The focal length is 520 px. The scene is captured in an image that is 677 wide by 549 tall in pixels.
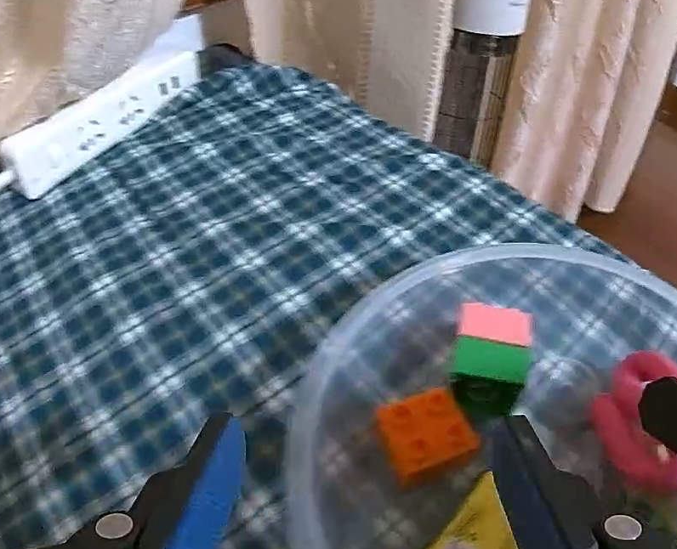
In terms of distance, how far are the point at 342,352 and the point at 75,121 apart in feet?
0.909

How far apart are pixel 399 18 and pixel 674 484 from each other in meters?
0.464

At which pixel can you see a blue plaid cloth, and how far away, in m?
(124,253), 0.295 m

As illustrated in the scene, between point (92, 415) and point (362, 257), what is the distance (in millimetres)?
165

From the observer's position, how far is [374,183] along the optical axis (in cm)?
34.0

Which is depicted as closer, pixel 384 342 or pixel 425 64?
pixel 384 342

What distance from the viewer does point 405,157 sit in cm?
35.5

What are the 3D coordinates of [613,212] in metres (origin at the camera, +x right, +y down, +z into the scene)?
(0.875, -0.204, 1.501)

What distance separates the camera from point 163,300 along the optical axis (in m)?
0.269

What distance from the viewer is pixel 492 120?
2.119 feet

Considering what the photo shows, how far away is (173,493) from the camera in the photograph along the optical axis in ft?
0.281

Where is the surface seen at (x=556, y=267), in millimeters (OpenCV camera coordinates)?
(112, -4, 253)

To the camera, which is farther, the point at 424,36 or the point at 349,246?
the point at 424,36

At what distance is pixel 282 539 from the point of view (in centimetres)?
18.4

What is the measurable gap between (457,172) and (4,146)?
0.323 meters

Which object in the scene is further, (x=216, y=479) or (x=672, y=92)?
(x=672, y=92)

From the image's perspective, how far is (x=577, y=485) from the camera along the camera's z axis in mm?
83

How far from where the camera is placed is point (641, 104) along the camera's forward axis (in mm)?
1151
